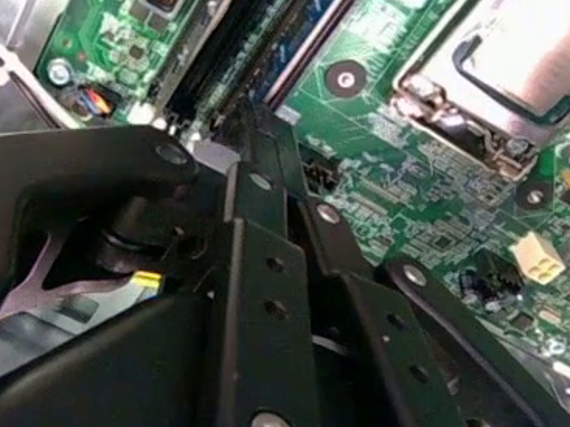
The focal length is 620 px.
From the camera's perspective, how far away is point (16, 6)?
0.171 m

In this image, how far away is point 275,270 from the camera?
96 mm

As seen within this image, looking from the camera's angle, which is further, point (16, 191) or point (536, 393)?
point (536, 393)

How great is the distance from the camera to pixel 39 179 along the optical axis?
0.089 meters

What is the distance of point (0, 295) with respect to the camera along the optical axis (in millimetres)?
70

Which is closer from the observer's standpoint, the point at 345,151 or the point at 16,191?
the point at 16,191

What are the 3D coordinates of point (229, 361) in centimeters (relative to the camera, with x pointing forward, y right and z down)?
(7.3, -0.7, 1.7)

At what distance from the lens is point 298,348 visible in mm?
82

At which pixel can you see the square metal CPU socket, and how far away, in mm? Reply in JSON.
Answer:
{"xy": [538, 45], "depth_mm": 173}

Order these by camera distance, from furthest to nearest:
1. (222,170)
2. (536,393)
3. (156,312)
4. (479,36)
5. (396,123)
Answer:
1. (396,123)
2. (479,36)
3. (222,170)
4. (536,393)
5. (156,312)

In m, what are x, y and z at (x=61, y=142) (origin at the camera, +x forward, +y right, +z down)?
(0.101, -0.038, -0.012)

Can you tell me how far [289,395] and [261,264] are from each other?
25 mm

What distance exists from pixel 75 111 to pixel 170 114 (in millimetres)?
33

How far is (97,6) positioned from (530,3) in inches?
4.63

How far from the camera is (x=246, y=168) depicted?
5.06 inches

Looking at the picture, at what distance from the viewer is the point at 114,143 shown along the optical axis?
110 mm

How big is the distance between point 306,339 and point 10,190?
0.046 metres

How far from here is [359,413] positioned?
88 mm

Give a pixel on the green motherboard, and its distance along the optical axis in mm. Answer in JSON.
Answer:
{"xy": [423, 145], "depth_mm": 197}
